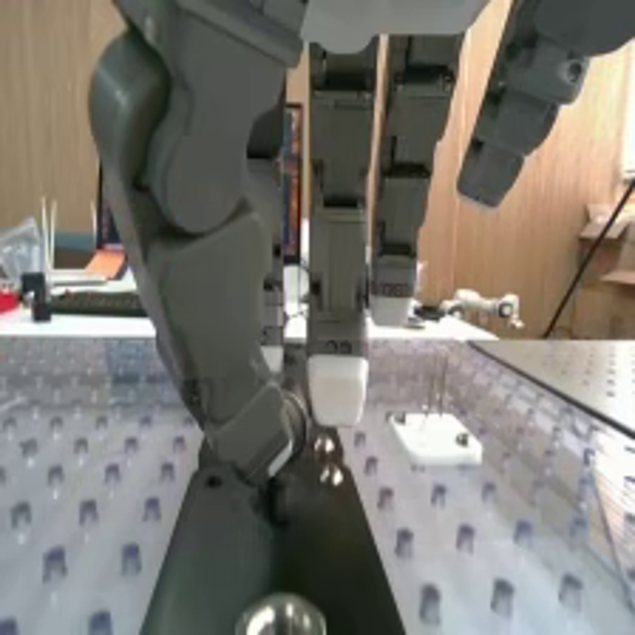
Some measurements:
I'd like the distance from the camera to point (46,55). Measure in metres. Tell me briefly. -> The depth is 2.36m.
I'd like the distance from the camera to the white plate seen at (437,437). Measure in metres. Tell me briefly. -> The depth is 0.20m.
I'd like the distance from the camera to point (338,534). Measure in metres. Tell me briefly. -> The depth is 0.13m.
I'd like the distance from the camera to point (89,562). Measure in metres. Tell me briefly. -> The depth is 0.13m.
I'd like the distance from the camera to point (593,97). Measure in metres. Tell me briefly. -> The depth is 2.83m.
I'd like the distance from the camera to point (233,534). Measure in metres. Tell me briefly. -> The depth is 0.13m.
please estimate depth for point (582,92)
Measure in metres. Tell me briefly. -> Somewhere near 2.81m.
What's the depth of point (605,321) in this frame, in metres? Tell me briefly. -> The camera is 2.74m from point (605,321).
